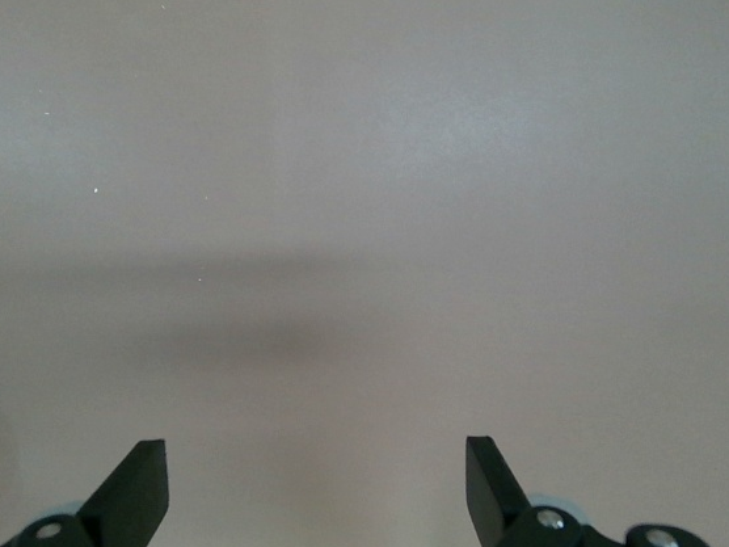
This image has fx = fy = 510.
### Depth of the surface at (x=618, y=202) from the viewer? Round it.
0.58 metres

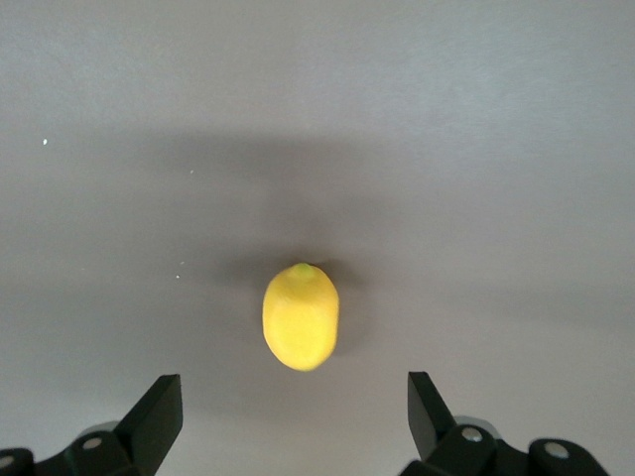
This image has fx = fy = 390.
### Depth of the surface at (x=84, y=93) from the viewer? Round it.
0.31 metres

